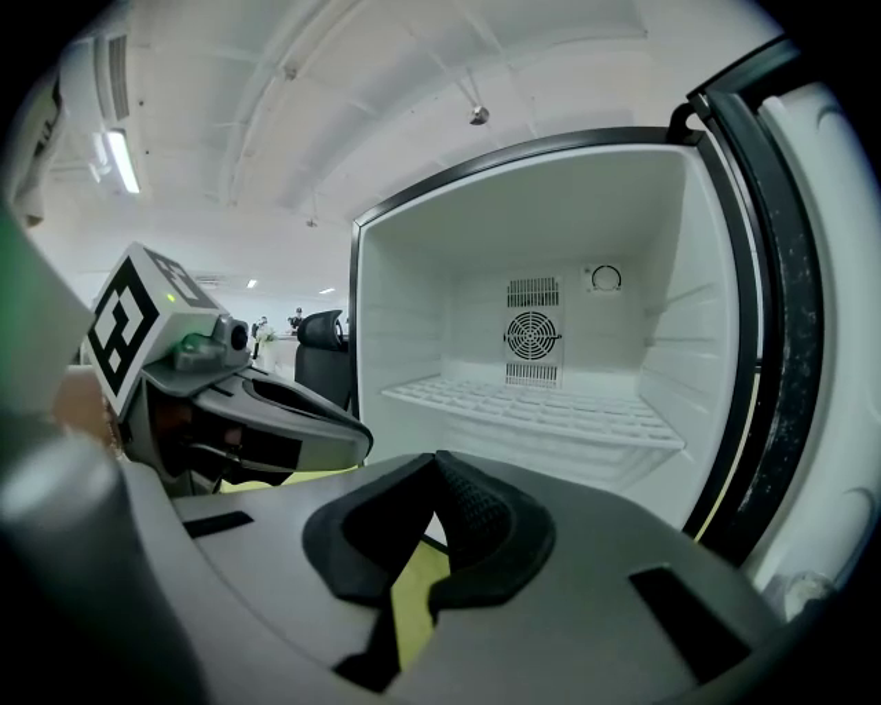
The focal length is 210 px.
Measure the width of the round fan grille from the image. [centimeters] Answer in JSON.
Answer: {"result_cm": 8.1}
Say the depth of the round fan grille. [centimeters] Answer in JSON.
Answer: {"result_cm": 33.0}
